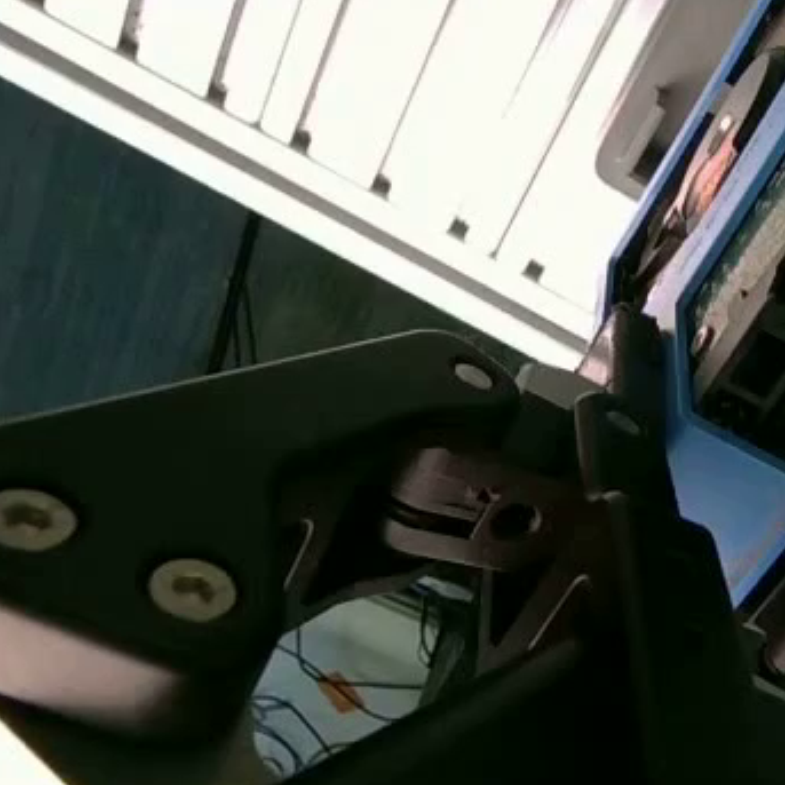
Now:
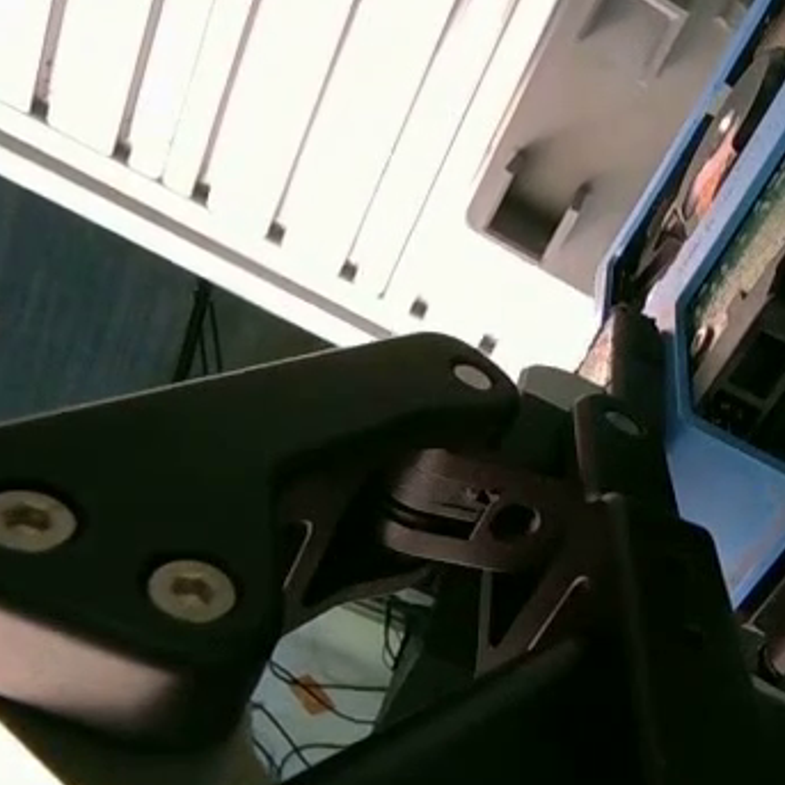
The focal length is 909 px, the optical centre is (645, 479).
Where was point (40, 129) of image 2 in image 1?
[126, 67]
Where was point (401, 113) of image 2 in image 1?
[528, 50]
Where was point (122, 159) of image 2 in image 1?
[216, 101]
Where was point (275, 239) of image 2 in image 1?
[381, 192]
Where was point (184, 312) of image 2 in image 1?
[217, 297]
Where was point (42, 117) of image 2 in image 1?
[130, 55]
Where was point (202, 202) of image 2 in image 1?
[302, 151]
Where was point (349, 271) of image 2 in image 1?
[458, 228]
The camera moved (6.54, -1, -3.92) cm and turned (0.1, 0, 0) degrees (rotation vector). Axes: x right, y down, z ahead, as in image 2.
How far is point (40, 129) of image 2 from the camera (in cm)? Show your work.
Same point in image 1: (126, 67)
Lens distortion: too large to triangulate
Depth by eye ≈ 43.4 cm
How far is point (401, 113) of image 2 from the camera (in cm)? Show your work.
Same point in image 1: (528, 50)
Lens distortion: small
Without the rotation = (528, 50) rotated by (-0.1, 0, 0) degrees = (528, 52)
Disparity in x = 528 - 401 = 127 px
Pixels from centre = 528 - 645 = -117 px
Depth = (focal length × move right - pixels from centre × move ahead) / disparity = (909 × 6.54 - (-117) × (-3.92)) / 127 = (5944.86 - 458.64) / 127 = 5486.22 / 127 = 43.2 cm
